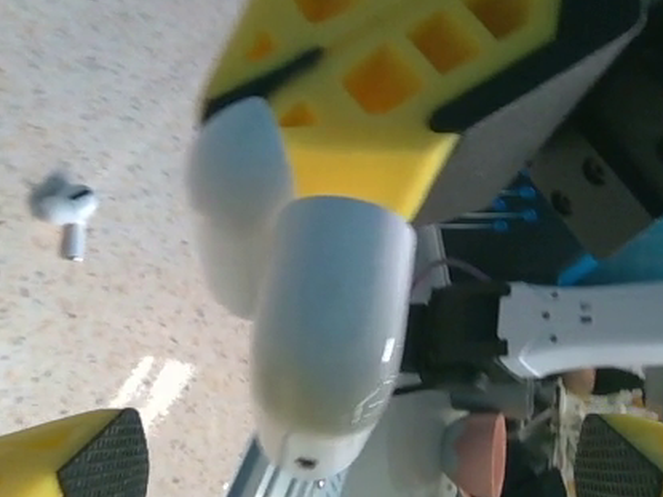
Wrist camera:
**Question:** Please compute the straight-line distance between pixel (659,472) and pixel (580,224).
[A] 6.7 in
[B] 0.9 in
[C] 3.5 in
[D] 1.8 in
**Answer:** [C]

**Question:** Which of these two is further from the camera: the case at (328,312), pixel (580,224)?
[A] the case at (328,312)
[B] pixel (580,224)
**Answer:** [B]

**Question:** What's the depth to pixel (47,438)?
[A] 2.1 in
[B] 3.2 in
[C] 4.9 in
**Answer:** [B]

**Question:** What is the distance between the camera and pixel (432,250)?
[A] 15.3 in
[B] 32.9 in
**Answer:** [B]

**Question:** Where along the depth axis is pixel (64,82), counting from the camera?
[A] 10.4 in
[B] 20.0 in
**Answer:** [A]

